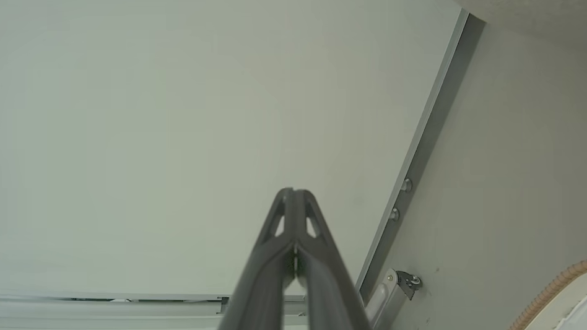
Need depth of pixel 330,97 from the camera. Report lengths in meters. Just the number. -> 0.651
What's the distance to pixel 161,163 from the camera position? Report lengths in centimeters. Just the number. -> 65.9
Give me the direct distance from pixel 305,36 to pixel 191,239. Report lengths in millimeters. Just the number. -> 554
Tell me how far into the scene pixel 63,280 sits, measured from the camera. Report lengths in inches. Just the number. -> 30.1
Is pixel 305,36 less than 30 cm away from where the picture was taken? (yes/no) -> no
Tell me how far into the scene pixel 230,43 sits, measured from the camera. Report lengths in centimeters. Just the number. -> 57.4
